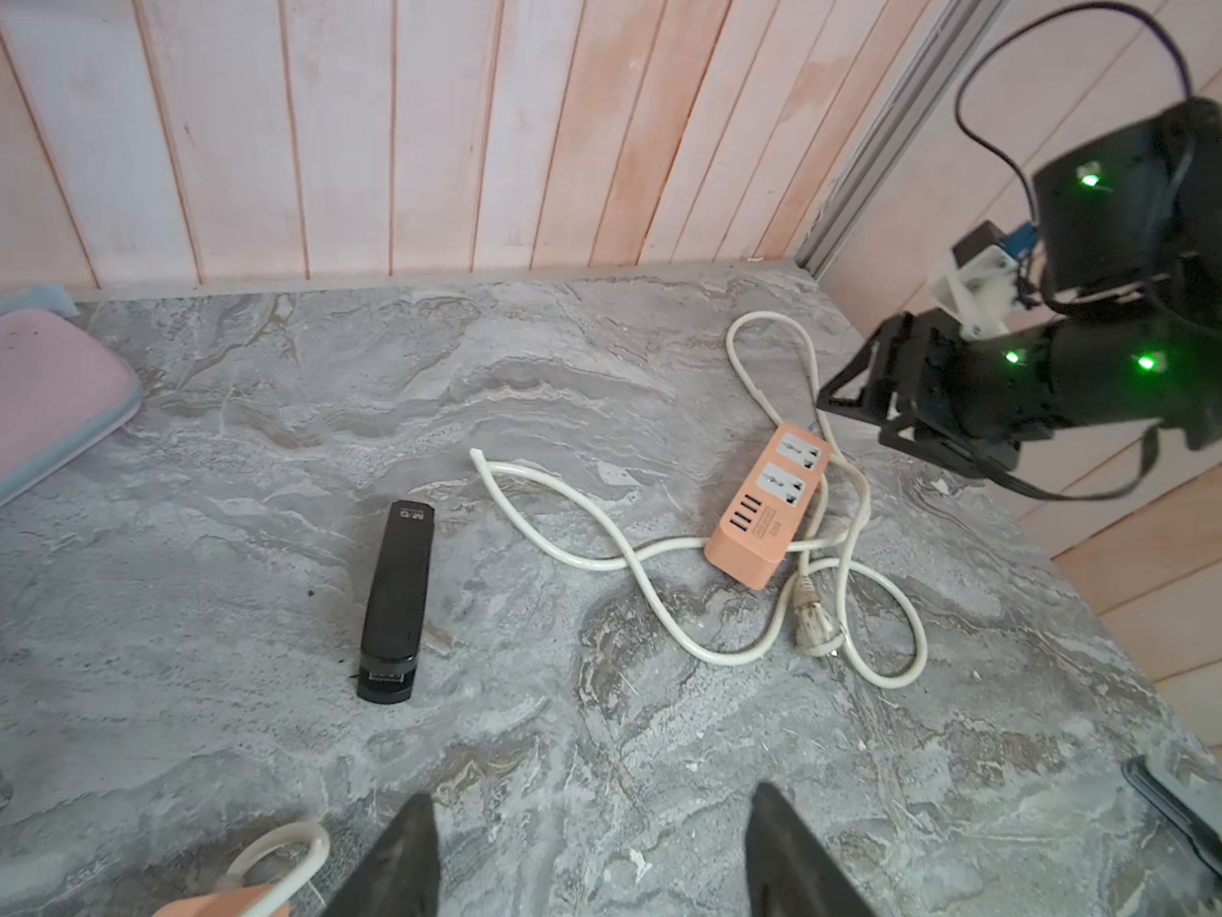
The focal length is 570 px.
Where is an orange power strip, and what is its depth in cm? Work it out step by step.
Position in the image: (761, 517)
Opposite edges: (740, 488), (801, 522)
Size in pixels = sqrt((801 - 740)**2 + (522 - 488)**2) = 70 px
Actual size ~ 4.8 cm
Depth = focal length * actual size / size in pixels = 570 * 4.8 / 70 = 39.1 cm
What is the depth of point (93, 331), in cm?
36.1
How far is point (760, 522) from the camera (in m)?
0.397
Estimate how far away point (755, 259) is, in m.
0.710
